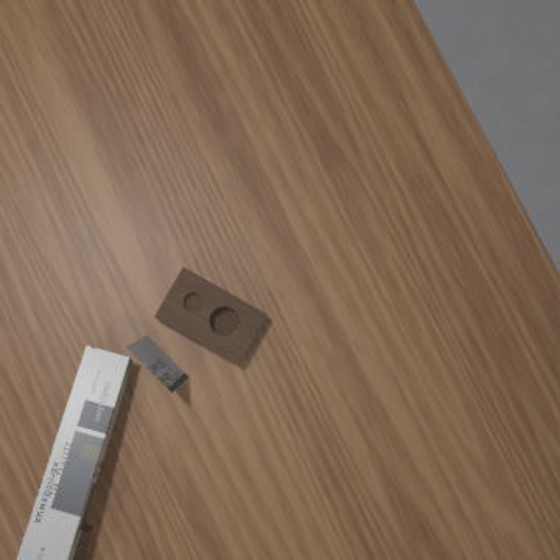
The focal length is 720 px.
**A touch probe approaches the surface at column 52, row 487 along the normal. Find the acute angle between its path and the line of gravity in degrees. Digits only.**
9

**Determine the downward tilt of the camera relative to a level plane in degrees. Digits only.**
82

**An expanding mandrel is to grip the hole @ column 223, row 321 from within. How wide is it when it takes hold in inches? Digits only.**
1

